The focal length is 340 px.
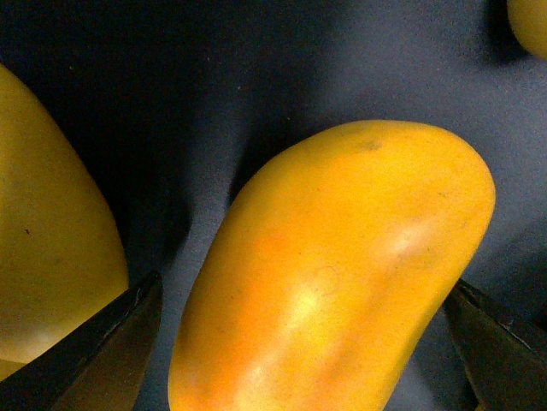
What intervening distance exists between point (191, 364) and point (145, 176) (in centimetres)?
7.0

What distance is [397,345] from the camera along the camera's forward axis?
75 mm

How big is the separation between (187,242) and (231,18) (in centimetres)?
7.8

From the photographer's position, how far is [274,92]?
10.7 centimetres

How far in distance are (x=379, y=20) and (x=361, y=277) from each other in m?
0.075

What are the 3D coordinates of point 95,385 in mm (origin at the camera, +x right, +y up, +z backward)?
(-36, -36, -68)

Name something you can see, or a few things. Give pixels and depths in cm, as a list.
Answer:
- mango (342,274): 6.8 cm

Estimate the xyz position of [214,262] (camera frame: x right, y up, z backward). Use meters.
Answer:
(-0.015, -0.013, -0.085)

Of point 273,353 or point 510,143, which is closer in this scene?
point 273,353

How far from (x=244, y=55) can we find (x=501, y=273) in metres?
0.110

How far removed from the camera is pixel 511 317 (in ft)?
0.260

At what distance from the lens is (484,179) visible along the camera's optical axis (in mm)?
72

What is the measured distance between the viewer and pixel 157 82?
113mm

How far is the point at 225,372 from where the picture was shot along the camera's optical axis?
0.247 ft

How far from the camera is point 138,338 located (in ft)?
0.276

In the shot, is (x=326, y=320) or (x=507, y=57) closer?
(x=326, y=320)

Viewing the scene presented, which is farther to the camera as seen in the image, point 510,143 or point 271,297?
point 510,143

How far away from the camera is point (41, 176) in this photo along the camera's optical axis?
9.1 cm
